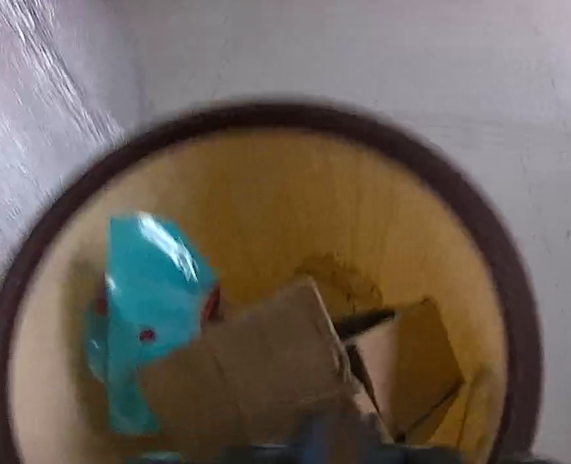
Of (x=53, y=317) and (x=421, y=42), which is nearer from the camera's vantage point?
(x=53, y=317)

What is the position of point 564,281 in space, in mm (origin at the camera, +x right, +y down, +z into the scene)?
(448, 70, 693)

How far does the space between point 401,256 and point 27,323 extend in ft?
0.642

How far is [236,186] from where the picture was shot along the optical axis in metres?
0.266

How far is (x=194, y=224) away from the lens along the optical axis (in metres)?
0.274

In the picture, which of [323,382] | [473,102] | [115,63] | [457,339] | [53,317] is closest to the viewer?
[323,382]

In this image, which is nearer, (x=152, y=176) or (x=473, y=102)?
(x=152, y=176)

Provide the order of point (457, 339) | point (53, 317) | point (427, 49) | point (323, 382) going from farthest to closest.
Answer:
1. point (427, 49)
2. point (53, 317)
3. point (457, 339)
4. point (323, 382)

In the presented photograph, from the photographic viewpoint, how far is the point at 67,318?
0.775ft

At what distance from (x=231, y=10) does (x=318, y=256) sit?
1.120 m

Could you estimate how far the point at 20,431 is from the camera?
0.185m

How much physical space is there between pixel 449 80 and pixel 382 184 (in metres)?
0.841

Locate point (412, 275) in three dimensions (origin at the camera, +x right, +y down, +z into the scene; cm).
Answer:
(6.7, 2.3, 25.0)

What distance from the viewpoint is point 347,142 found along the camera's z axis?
0.233 meters

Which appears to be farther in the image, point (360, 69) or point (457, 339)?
point (360, 69)

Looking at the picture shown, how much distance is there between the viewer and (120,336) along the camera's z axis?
19.1cm

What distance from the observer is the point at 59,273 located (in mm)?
230

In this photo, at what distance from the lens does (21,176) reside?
31.8 centimetres

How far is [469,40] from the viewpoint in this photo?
1040mm

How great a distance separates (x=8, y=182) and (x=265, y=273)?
7.78 inches

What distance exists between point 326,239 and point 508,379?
14.2cm

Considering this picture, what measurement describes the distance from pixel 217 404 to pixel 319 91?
89.7 cm

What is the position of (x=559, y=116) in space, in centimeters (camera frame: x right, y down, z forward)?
(56.1, -26.3, 88.7)
